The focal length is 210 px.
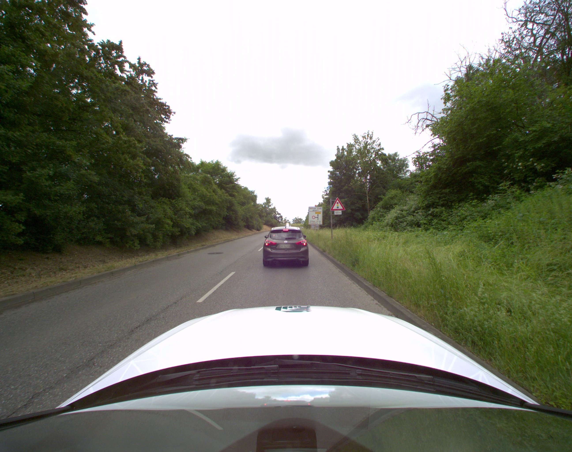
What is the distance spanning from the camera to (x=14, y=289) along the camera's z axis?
4813 mm

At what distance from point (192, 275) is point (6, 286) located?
4116 millimetres

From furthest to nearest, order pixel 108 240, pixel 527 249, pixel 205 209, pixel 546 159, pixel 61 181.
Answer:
pixel 205 209 > pixel 546 159 > pixel 108 240 > pixel 61 181 > pixel 527 249

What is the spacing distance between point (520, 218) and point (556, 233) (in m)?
1.30

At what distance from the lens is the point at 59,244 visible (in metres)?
7.38

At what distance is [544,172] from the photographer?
1089 centimetres

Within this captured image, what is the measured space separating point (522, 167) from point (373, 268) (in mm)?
10974

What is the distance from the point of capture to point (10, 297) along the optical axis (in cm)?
426

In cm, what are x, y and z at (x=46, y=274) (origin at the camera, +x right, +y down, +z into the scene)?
(-701, 141, 616)

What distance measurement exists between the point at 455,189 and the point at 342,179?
17434 millimetres

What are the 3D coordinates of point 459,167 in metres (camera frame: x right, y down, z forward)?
(10.23, -3.42, 12.92)

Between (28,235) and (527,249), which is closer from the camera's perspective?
(527,249)

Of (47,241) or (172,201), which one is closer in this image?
(47,241)

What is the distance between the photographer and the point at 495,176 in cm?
1220

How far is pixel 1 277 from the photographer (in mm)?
5358

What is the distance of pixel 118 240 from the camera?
9.65 metres

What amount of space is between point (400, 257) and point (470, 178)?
1247 centimetres

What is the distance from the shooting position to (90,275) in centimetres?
608

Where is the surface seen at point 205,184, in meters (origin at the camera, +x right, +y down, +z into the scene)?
(-8.08, -3.81, 20.38)

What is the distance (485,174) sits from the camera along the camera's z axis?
12.3 meters

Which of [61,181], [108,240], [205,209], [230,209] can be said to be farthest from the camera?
[230,209]

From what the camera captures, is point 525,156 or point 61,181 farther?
point 525,156

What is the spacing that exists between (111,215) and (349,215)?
29130 mm
